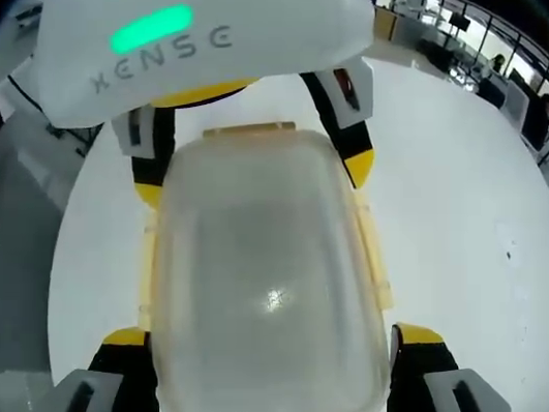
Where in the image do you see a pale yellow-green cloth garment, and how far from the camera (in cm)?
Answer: Not in view.
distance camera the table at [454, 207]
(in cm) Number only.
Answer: 19.7
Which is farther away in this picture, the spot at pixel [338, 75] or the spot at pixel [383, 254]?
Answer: spot at pixel [383, 254]
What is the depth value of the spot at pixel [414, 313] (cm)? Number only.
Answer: 14.2
